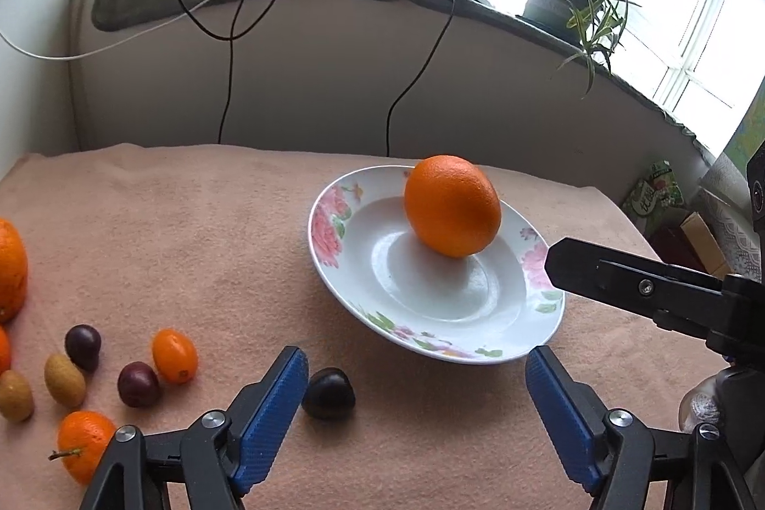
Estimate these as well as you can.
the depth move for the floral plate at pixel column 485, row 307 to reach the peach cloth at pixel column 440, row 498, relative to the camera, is closer
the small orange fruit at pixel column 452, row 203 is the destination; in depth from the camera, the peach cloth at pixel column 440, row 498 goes farther
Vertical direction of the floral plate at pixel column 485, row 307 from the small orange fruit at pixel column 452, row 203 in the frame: down
